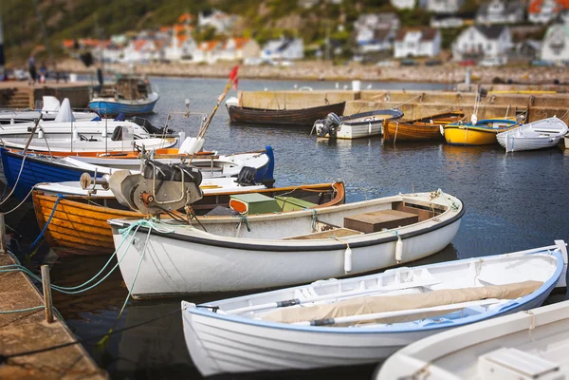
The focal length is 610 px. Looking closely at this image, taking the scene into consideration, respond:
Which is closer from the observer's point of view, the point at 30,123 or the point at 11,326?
the point at 11,326

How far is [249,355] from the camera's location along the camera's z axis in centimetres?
683

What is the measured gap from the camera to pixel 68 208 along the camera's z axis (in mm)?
10922

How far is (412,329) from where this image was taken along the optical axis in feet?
22.9

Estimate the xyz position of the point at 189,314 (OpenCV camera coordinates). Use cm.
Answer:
(-108, 142, 690)

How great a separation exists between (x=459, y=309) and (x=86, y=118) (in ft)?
64.4

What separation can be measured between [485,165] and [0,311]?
1818 centimetres

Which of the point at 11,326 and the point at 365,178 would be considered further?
the point at 365,178

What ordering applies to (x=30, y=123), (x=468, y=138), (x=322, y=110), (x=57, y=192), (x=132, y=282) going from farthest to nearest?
(x=322, y=110) → (x=468, y=138) → (x=30, y=123) → (x=57, y=192) → (x=132, y=282)

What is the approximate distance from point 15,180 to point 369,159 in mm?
13574

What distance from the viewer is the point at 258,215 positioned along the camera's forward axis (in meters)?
10.8

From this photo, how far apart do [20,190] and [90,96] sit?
2484 cm

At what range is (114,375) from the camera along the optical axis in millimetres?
7449

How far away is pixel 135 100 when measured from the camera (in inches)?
1558

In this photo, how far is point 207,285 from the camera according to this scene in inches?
374

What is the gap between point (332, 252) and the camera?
9820mm

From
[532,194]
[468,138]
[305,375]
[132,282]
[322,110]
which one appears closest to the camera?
[305,375]

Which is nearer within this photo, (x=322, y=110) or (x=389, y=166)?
(x=389, y=166)

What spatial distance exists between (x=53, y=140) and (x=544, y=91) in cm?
3073

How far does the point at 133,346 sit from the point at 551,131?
22229 millimetres

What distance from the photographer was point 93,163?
1583cm

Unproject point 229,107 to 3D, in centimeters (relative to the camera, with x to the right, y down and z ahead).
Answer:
(-323, -478, 3541)

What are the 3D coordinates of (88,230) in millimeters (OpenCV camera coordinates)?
(-3573, 735, 11086)
